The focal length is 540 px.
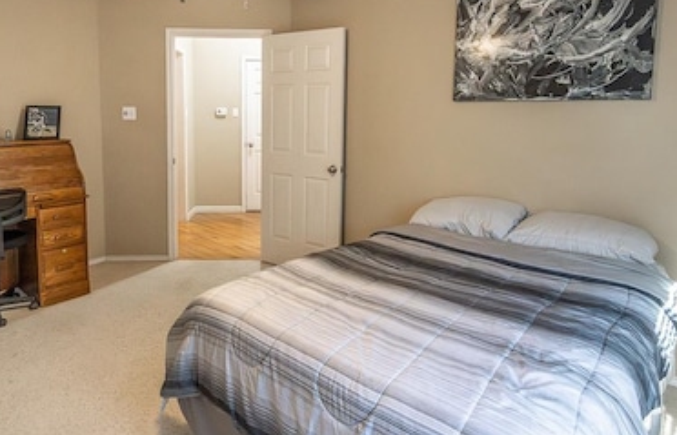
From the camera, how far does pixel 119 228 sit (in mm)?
4724

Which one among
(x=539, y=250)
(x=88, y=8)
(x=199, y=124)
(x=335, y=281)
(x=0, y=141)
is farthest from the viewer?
(x=199, y=124)

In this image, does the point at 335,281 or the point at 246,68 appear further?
the point at 246,68

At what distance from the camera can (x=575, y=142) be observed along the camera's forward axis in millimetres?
3305

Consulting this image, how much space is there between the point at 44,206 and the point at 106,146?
3.96 ft

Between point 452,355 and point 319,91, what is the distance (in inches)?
124

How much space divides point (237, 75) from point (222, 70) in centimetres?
20

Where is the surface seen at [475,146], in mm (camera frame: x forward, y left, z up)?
(3712, -868, 463)

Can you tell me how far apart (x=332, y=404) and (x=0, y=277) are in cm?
336

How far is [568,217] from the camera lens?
3.10m

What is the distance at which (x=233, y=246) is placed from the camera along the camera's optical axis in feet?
18.1

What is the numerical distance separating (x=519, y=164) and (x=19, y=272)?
359 centimetres

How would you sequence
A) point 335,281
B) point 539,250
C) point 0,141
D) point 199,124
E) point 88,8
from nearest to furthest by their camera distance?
1. point 335,281
2. point 539,250
3. point 0,141
4. point 88,8
5. point 199,124

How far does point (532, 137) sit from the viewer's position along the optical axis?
137 inches

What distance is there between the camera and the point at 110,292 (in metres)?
3.95

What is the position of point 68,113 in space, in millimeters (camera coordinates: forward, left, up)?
(4250, 2255, 866)

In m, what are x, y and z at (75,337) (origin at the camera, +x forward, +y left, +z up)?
(3.14, 1.62, -0.74)

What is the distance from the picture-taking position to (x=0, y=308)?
11.2 feet

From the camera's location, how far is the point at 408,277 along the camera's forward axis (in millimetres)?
2381

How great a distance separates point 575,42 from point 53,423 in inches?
130

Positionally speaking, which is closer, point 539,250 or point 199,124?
point 539,250

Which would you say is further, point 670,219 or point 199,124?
point 199,124

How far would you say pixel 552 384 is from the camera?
1522 millimetres
